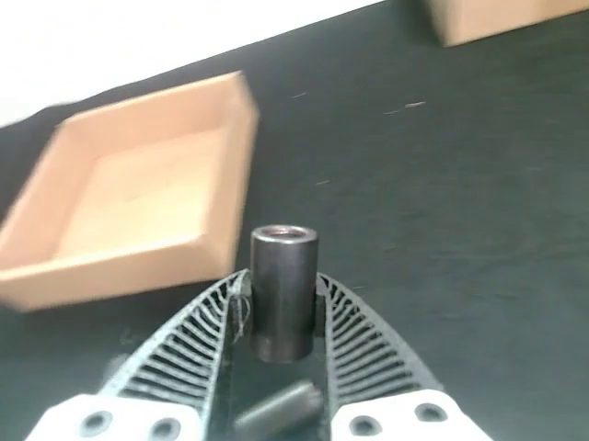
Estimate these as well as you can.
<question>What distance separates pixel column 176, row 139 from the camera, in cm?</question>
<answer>It's about 39.4 cm away.</answer>
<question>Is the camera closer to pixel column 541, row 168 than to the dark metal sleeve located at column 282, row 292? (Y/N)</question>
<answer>N</answer>
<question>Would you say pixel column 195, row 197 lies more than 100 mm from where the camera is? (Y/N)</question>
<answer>Y</answer>
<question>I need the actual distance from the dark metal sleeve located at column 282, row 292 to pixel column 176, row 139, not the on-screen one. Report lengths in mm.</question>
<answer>I get 316 mm.</answer>
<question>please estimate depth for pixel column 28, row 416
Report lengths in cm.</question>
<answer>It's about 24.3 cm away.</answer>
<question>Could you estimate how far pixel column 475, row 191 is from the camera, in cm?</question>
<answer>24.7 cm, roughly.</answer>
